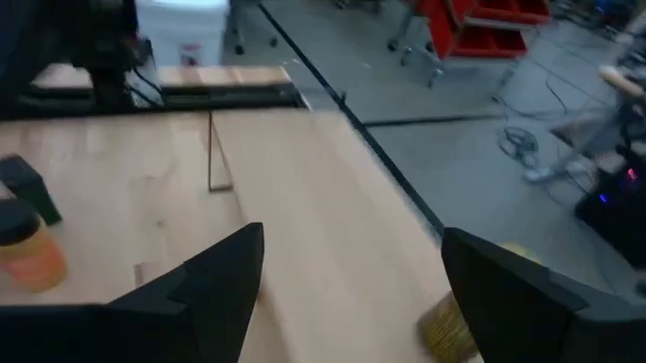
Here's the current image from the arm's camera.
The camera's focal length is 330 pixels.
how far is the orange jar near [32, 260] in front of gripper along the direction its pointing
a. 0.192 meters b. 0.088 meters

a

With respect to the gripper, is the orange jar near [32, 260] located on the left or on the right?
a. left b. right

a

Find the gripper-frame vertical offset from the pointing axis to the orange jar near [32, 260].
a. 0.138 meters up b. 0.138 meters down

b

